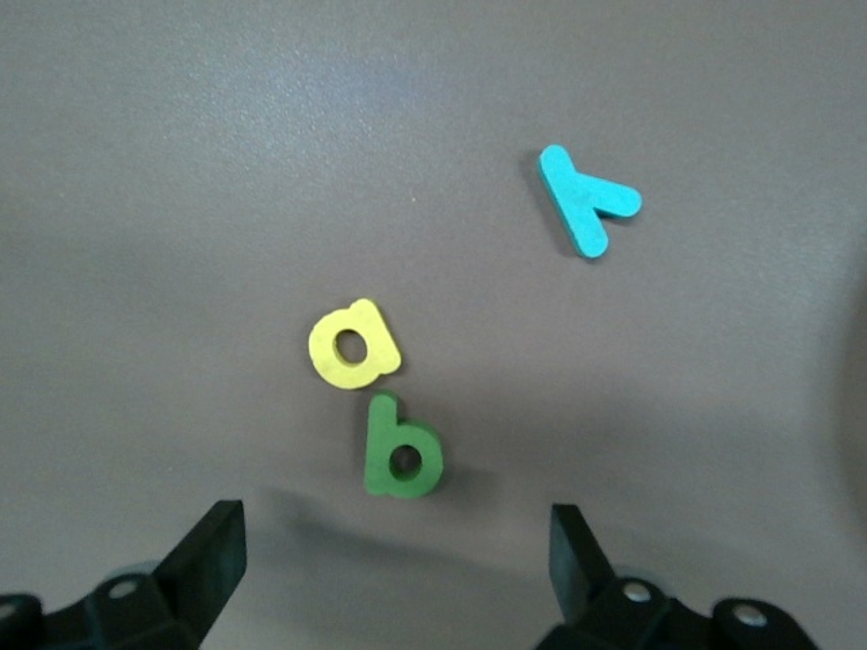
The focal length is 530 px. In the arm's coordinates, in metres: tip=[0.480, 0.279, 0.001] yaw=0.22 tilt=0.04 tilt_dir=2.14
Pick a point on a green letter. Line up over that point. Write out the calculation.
Green letter: pixel (401, 454)
Where the gripper would land: (404, 506)
Error right in the image ≈ 0.000 m
Error up in the image ≈ 0.017 m
Image right, in the arm's axes = (cos(yaw), sin(yaw)) = (cos(0.22), sin(0.22)) = (0.976, 0.218)
Image up, in the arm's axes = (-sin(yaw), cos(yaw)) = (-0.218, 0.976)
Move = error right * image right + error up * image up = 0.000 * (0.976, 0.218) + 0.017 * (-0.218, 0.976) = (-0.004, 0.017) m
New position = tip + move = (0.480, 0.279) + (-0.004, 0.017) = (0.476, 0.296) m
Distance to move = sqrt((-0.004)^2 + 0.017^2) = 0.017 m
Lined up already (within 0.02 m)? 0.017 < 0.02, so yes
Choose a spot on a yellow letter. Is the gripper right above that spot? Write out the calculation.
Yellow letter: pixel (352, 344)
Where the gripper would land: (404, 506)
Error right in the image ≈ -0.015 m
Error up in the image ≈ 0.053 m
Image right, in the arm's axes = (cos(yaw), sin(yaw)) = (cos(0.22), sin(0.22)) = (0.976, 0.218)
Image up, in the arm's axes = (-sin(yaw), cos(yaw)) = (-0.218, 0.976)
Move = error right * image right + error up * image up = -0.015 * (0.976, 0.218) + 0.053 * (-0.218, 0.976) = (-0.026, 0.048) m
New position = tip + move = (0.480, 0.279) + (-0.026, 0.048) = (0.454, 0.327) m
Distance to move = sqrt((-0.026)^2 + 0.048^2) = 0.055 m
Lined up (within 0.02 m)? 0.055 >= 0.02, so no
